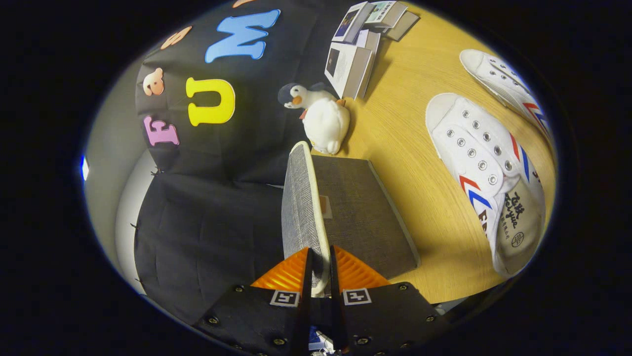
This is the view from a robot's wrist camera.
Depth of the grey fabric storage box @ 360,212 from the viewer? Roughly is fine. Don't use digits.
Two hundred thirty-one millimetres.

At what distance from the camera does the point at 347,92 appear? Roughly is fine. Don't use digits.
Three hundred twenty-five millimetres.

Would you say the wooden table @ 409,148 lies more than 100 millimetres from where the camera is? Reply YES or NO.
YES.

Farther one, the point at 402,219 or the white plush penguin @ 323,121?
The white plush penguin @ 323,121.

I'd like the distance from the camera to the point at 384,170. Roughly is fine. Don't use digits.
Three hundred twelve millimetres.

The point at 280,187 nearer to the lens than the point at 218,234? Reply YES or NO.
NO.

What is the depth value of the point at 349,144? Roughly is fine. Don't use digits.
Four hundred fifty-nine millimetres.

